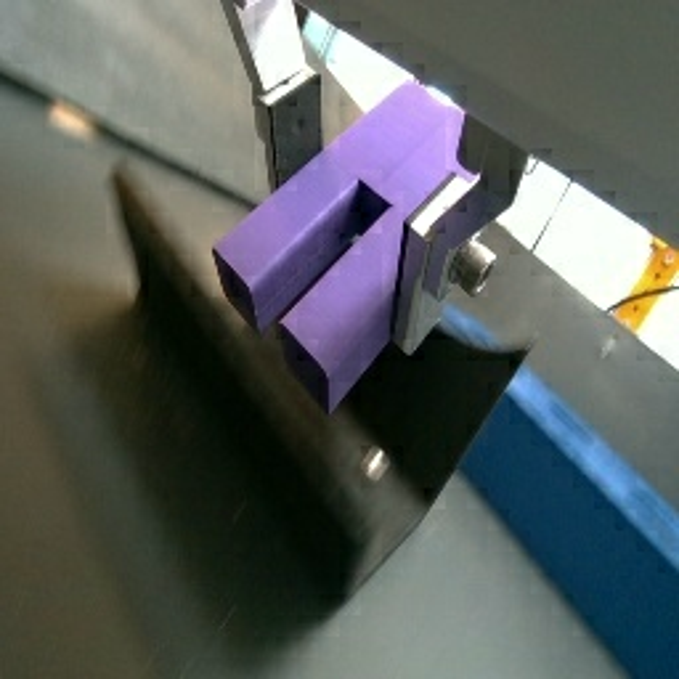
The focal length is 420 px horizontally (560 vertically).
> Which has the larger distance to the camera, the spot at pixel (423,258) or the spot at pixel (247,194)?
spot at pixel (247,194)
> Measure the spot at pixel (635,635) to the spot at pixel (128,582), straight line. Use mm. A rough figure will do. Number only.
238
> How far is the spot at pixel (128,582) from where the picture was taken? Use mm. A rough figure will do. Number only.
88
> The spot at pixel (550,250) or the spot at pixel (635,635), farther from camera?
spot at pixel (550,250)
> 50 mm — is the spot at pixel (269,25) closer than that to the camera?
no
